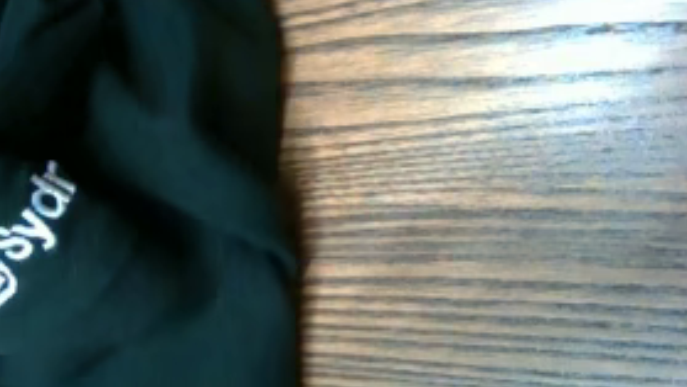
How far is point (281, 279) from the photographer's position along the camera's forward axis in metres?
0.204

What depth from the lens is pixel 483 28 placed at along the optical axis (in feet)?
0.587

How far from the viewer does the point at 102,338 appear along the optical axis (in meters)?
0.206

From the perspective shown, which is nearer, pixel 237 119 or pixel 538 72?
pixel 538 72

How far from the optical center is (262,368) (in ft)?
0.681

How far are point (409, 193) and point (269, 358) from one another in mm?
58

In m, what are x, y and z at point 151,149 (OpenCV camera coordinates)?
(-0.048, -0.011, 0.197)

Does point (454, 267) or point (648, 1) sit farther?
point (454, 267)

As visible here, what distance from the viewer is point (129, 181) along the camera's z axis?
0.202m

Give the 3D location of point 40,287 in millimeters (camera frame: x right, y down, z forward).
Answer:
(-74, 23, 189)

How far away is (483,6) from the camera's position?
17.8cm

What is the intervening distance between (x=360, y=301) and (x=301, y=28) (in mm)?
68

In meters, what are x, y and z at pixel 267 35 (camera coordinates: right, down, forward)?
(-0.019, -0.038, 0.197)

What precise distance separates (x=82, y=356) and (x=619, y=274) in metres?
0.140

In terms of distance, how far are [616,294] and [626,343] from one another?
0.037 feet

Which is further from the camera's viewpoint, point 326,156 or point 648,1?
point 326,156

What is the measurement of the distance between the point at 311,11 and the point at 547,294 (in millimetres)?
86

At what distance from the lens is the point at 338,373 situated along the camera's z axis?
207 millimetres

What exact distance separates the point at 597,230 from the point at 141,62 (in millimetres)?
114

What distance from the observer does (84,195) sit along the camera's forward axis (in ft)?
0.628

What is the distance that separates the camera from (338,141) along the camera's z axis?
0.197 m
